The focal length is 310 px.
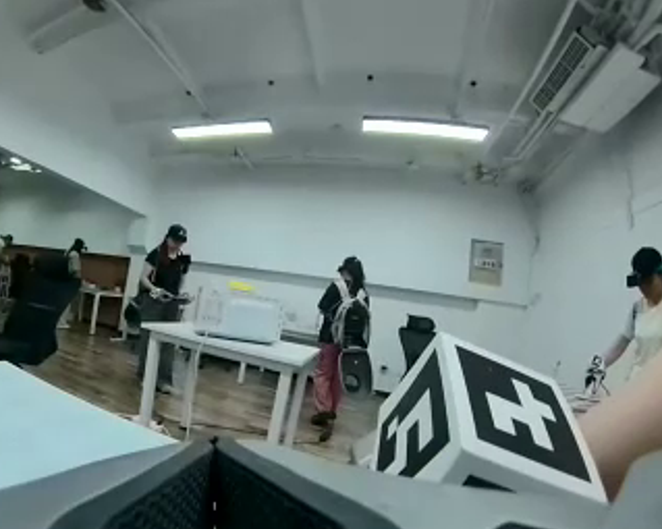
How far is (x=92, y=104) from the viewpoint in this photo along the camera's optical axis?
9.641 feet

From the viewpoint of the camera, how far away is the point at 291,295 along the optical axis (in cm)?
422.0

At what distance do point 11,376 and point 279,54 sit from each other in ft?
11.222

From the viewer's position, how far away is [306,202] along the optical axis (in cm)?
434.3

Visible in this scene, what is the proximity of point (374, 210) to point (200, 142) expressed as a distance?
102.76 inches

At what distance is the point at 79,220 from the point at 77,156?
6.102 feet

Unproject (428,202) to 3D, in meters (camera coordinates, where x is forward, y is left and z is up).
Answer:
(4.328, -1.287, 0.803)

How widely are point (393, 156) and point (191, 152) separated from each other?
2.805m

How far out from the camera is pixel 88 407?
1.141 feet

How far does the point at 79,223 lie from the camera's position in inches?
162.57

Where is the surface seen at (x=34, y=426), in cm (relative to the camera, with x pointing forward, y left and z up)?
(24.0, 35.2, -20.9)

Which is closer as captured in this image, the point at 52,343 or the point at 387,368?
the point at 52,343

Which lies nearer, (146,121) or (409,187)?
(146,121)

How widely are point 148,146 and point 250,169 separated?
5.515 feet

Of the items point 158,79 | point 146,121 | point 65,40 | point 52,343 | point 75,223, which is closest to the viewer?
point 52,343

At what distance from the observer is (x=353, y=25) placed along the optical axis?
8.318 ft

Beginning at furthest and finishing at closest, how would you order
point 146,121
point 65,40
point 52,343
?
point 146,121, point 65,40, point 52,343

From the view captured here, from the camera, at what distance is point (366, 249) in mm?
4264

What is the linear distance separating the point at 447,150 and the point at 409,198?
0.753m

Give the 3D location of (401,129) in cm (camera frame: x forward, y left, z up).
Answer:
(303.1, -70.9, 125.1)

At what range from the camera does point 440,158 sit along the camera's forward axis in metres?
4.065

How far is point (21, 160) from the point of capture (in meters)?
2.138

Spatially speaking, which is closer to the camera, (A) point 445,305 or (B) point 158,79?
(B) point 158,79
